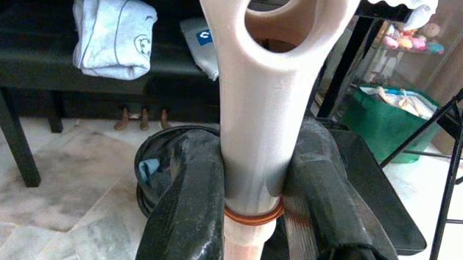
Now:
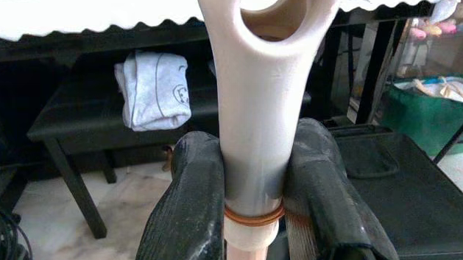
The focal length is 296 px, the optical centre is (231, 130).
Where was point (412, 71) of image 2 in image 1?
[379, 79]
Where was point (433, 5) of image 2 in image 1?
[410, 12]
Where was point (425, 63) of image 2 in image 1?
[392, 75]
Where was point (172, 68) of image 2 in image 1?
[138, 16]
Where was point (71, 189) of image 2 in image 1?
[4, 127]
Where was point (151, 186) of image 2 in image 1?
[99, 143]
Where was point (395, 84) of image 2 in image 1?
[360, 87]
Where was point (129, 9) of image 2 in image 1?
out of view
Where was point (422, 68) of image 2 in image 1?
[388, 78]
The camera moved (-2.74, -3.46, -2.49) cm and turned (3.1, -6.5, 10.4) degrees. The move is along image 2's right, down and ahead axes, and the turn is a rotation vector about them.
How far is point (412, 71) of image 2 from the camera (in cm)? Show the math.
Same point in image 1: (379, 79)
Lens distortion: small
Corrected for the turn = (379, 79) rotated by (-3.1, 6.5, -10.4) degrees = (410, 62)
Shift in y = 62 − 71 = -9 px, too small to triangulate
Estimated depth ≈ 129.1 cm
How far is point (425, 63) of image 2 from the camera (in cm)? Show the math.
Same point in image 1: (392, 75)
Lens distortion: small
Corrected for the turn = (392, 75) rotated by (-3.1, 6.5, -10.4) degrees = (424, 55)
Shift in y = 55 − 63 = -8 px, too small to triangulate
Estimated depth ≈ 129.7 cm
